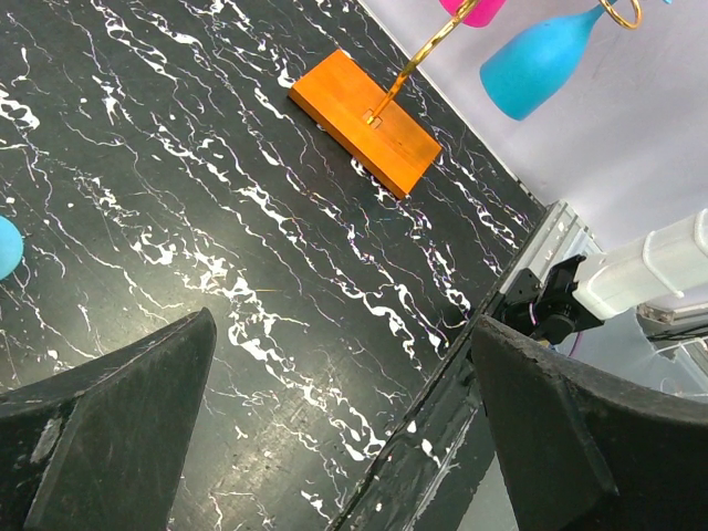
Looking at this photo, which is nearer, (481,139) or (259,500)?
(259,500)

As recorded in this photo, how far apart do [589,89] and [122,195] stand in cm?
64.4

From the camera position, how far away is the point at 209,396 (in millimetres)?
425

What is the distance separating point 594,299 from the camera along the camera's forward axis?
1.567 feet

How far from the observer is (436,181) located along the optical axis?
658 millimetres

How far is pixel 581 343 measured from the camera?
0.69 meters

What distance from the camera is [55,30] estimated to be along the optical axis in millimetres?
475

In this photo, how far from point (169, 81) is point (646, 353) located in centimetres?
86.4

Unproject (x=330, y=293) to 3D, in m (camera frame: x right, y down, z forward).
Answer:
(-0.019, 0.030, 0.519)

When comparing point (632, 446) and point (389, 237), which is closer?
point (632, 446)

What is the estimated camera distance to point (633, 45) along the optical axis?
22.10 inches

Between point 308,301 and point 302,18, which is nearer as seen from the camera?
point 308,301

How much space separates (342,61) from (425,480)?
22.23 inches

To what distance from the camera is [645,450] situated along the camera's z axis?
0.204ft

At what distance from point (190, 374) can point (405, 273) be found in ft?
1.53

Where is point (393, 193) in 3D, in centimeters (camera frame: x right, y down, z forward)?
(6.6, -10.6, 61.0)

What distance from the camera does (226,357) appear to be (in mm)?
443
